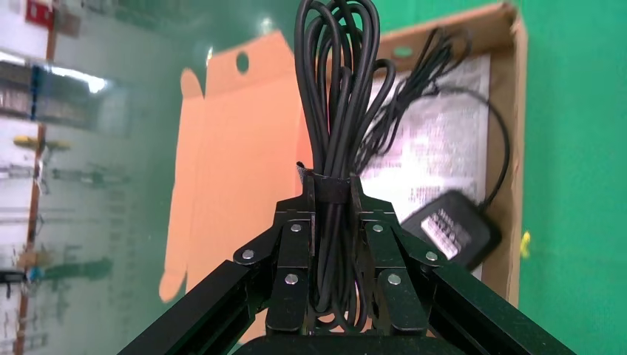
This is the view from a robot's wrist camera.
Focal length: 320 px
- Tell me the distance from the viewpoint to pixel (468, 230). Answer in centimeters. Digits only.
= 21.7
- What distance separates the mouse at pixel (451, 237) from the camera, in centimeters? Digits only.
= 22.4
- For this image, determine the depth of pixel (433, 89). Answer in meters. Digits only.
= 0.253
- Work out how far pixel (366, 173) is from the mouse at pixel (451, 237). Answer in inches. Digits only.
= 3.7
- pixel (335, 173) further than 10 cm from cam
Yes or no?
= Yes
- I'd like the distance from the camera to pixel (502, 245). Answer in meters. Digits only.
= 0.215
